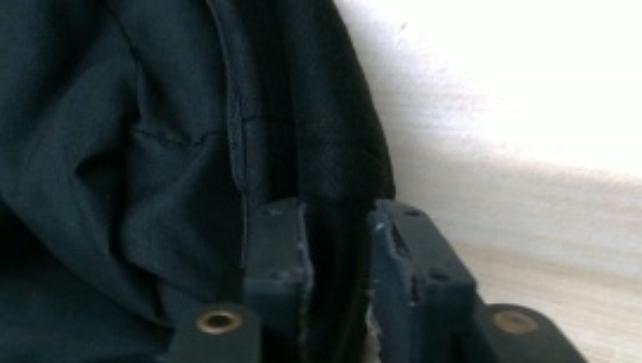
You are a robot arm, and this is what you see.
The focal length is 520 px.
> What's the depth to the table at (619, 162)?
14.2 cm.
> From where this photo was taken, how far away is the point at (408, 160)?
16.2 cm.
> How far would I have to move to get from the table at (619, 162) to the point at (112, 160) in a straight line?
13.8 cm.
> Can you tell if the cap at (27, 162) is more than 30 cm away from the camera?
No.
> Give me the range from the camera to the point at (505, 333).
7.0 cm.
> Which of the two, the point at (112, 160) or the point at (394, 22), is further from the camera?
The point at (394, 22).
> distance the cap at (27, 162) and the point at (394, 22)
12.2 cm.
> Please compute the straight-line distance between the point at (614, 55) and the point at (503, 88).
2.9 cm.
